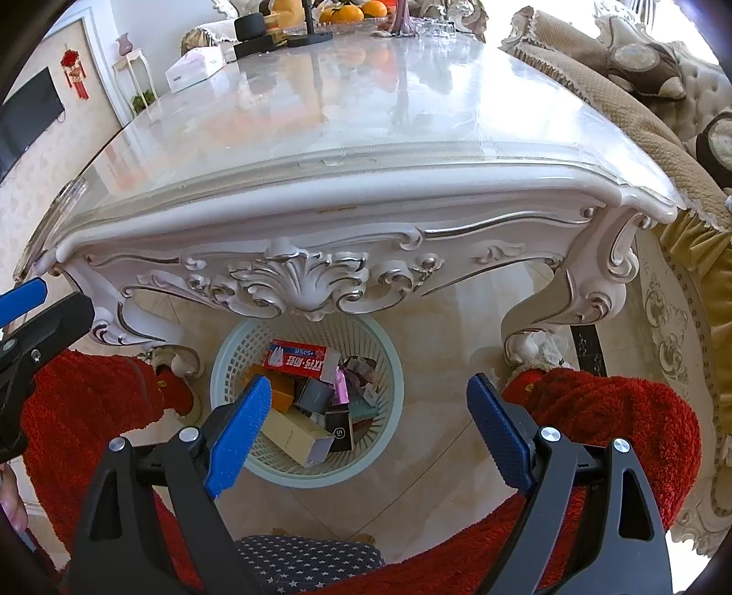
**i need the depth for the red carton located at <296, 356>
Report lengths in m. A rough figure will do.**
0.37m

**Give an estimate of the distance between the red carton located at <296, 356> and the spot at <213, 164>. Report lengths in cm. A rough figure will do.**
29cm

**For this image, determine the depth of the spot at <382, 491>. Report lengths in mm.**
438mm

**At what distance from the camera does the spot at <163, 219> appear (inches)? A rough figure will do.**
5in

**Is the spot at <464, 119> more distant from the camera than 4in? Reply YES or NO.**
YES

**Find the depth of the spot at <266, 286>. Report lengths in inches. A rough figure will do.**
10in

